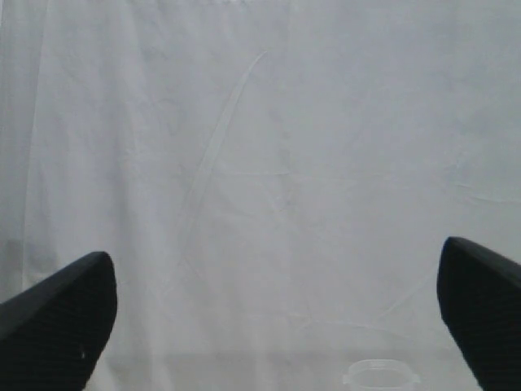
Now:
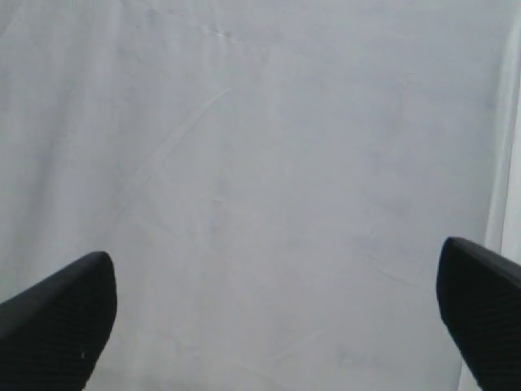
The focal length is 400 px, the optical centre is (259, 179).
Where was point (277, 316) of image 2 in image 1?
[375, 270]
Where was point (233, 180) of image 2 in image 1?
[291, 148]
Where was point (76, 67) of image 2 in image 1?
[112, 83]
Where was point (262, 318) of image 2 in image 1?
[360, 276]
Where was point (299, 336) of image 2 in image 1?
[403, 285]
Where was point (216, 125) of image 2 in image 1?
[258, 98]
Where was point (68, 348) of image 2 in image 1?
on the gripper
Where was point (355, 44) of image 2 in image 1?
out of view
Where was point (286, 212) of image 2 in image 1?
[355, 165]
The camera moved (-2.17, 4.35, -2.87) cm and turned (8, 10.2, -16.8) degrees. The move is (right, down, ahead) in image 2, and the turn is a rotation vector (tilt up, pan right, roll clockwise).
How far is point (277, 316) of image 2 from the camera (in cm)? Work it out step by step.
In image 1: (375, 270)
Lens distortion: small
With the camera's turn undone = (375, 270) rotated by (-8, -10.2, 16.8) degrees = (266, 347)
Disparity in y = 347 - 316 = 31 px
Pixels from centre = 347 - 179 = 168 px
Depth = (focal length · move down - pixels from centre · move ahead) / disparity = (400 · 4.35 - 168 · (-2.87)) / 31 = (1740 - (-482.16)) / 31 = 2222.16 / 31 = 71.7 cm
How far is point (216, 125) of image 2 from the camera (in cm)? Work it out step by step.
In image 1: (258, 98)
Lens distortion: small
With the camera's turn undone = (258, 98) rotated by (-8, -10.2, 16.8) degrees = (203, 146)
Disparity in y = 146 - 125 = 21 px
Pixels from centre = 146 - 179 = -33 px
Depth = (focal length · move down - pixels from centre · move ahead) / disparity = (400 · 4.35 - (-33) · (-2.87)) / 21 = (1740 - 94.71) / 21 = 1645.29 / 21 = 78.3 cm
